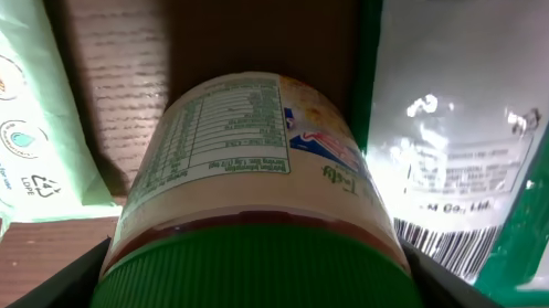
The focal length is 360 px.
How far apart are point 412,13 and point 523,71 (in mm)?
33

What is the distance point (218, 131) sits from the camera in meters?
0.079

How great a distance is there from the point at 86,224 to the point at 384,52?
0.422 feet

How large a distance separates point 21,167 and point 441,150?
12.4 cm

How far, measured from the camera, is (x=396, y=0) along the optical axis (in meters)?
0.087

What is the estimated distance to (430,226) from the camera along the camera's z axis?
130 mm

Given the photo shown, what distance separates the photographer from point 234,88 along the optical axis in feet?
0.309

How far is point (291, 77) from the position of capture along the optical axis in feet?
0.358

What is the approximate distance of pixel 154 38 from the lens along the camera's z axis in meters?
0.099

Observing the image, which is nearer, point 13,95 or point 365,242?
point 365,242

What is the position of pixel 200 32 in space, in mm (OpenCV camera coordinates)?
(-21, -35, 99)

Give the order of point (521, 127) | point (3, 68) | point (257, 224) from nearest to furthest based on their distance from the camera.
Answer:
point (257, 224)
point (3, 68)
point (521, 127)

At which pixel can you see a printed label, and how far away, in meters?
(252,161), 0.070 meters

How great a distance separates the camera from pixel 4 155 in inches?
3.80

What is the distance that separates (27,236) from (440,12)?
170 millimetres

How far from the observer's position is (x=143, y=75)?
106mm

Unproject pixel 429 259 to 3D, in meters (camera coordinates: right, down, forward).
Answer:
(0.033, 0.023, 0.081)

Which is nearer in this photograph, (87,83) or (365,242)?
(365,242)
